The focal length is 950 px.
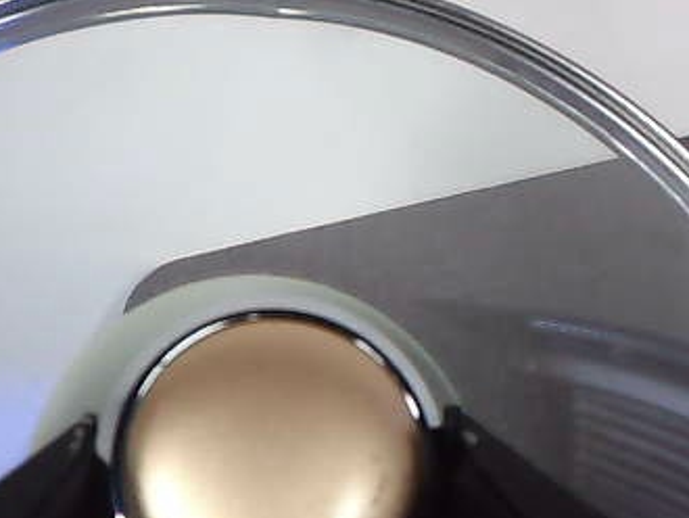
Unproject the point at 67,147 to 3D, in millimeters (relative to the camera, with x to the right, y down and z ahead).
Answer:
(-224, -91, 752)

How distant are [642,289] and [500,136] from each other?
0.162 metres

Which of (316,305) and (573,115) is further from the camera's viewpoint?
(573,115)

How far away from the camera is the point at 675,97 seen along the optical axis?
80.7 centimetres

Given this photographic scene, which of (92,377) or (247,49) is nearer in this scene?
(92,377)

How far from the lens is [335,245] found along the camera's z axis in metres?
0.790

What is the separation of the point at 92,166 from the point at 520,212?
0.343m

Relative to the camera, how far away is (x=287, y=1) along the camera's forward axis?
0.629 feet

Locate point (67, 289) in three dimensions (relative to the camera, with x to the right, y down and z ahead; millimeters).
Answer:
(-247, 27, 831)

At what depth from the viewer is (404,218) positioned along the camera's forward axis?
76.3 cm

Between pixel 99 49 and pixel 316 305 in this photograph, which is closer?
pixel 316 305

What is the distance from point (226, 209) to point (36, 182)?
0.161 meters

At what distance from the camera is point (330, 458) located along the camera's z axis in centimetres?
11.6

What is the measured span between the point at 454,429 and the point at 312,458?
20mm

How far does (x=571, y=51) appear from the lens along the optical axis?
78.2 centimetres

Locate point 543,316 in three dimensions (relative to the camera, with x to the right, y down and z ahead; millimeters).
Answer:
(139, 40, 676)

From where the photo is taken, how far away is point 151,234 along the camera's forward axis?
0.803 m

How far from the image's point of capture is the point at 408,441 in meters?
0.119

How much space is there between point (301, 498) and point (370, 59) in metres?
0.647

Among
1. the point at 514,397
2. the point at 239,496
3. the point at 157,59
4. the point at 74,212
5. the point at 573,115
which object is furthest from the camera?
the point at 74,212

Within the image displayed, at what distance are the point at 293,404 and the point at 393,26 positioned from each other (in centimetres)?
10.2

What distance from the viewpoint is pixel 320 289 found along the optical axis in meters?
0.139

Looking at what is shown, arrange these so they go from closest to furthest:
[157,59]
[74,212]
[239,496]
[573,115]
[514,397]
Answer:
[239,496] → [573,115] → [514,397] → [157,59] → [74,212]
